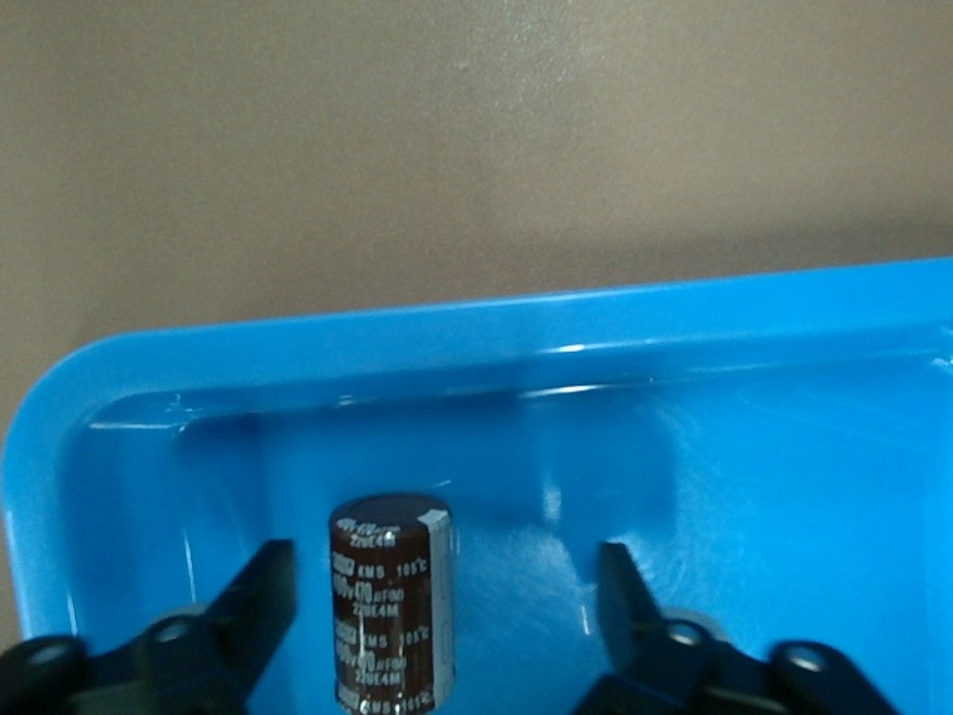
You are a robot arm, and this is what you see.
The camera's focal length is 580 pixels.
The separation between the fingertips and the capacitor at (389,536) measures 4.3 centimeters.
